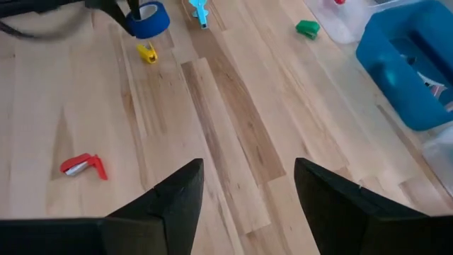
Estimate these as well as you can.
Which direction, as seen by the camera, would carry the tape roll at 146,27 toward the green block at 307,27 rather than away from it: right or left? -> right
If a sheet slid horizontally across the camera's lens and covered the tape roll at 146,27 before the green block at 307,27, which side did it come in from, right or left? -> left
